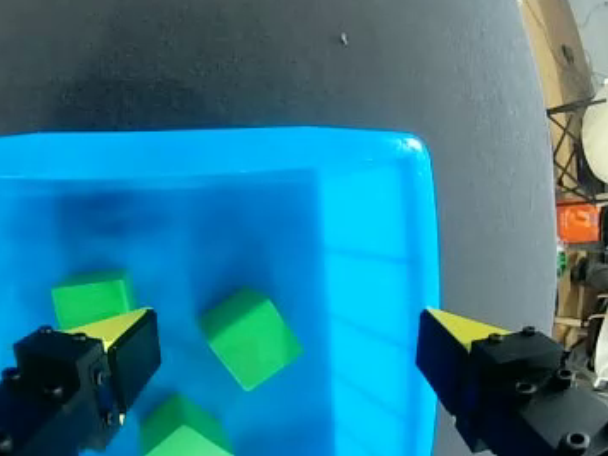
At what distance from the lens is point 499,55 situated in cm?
24.3

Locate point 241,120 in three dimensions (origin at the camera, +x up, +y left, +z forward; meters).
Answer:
(0.051, 0.030, 0.165)

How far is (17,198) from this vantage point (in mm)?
121

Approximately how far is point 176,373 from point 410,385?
0.336 feet

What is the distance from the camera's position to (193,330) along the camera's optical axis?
0.506 ft

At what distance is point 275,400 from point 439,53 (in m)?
0.24

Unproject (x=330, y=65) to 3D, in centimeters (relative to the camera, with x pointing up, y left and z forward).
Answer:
(8.8, -1.5, 18.3)

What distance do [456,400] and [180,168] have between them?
91 millimetres

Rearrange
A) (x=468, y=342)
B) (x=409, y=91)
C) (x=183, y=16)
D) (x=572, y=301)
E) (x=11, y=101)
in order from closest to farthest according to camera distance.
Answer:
(x=468, y=342) < (x=11, y=101) < (x=183, y=16) < (x=409, y=91) < (x=572, y=301)

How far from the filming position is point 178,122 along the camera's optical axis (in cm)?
15.3

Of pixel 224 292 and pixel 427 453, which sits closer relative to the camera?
pixel 427 453

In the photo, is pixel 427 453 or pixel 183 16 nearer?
pixel 427 453

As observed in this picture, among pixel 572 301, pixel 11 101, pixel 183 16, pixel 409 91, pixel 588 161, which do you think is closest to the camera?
pixel 11 101

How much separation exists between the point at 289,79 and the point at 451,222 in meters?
0.13

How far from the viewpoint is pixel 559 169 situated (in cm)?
150.5

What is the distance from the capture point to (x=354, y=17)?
0.619ft

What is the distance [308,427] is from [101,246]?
0.14 m

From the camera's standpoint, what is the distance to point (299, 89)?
17.6 cm

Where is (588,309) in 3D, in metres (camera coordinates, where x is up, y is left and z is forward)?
(-0.574, -1.768, 1.705)

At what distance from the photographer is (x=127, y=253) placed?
0.14 m

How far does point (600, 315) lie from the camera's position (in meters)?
1.34

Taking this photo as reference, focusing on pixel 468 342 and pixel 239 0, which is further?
pixel 239 0

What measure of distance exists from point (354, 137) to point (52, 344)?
0.326 feet
